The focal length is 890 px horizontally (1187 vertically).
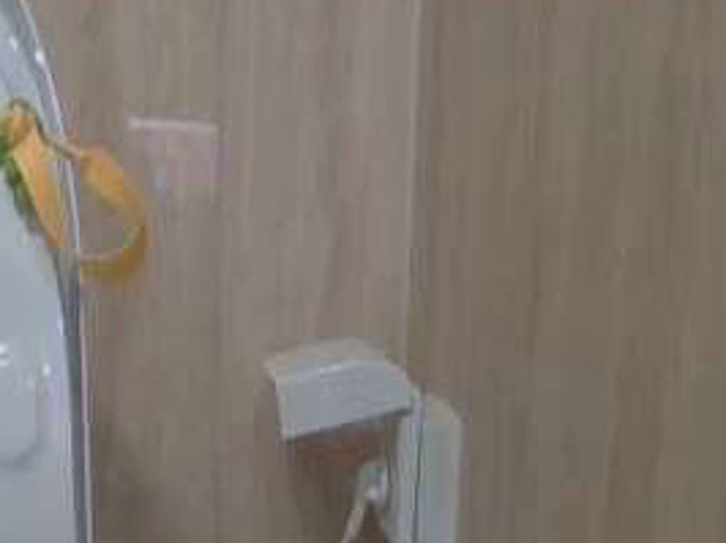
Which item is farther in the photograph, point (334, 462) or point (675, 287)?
point (334, 462)

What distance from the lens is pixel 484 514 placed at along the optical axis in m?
0.688

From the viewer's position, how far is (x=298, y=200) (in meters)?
0.837

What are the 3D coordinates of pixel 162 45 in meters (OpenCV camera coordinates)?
(-0.185, -0.153, 0.812)

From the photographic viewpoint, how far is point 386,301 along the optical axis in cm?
85.2

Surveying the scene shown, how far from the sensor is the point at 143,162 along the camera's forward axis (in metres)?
0.803

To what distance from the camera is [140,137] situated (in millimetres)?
804

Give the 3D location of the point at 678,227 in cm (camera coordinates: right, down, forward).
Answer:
(16.2, -1.5, 48.7)

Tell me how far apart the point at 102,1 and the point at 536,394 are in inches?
18.27

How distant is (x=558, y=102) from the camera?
24.29 inches

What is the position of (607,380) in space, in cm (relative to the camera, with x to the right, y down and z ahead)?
(14.2, 5.0, 54.2)

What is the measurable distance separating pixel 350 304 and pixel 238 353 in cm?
11.1

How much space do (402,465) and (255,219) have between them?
0.228 metres

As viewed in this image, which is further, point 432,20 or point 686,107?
point 432,20

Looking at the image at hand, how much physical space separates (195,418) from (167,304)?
0.274 ft

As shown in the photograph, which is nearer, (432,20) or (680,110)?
(680,110)

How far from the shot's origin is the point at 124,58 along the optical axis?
2.632 feet

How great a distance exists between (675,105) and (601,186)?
2.81 inches

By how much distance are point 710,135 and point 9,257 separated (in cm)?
36.1

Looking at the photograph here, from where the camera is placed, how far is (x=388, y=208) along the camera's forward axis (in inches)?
33.74

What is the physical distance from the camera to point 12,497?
1.361ft
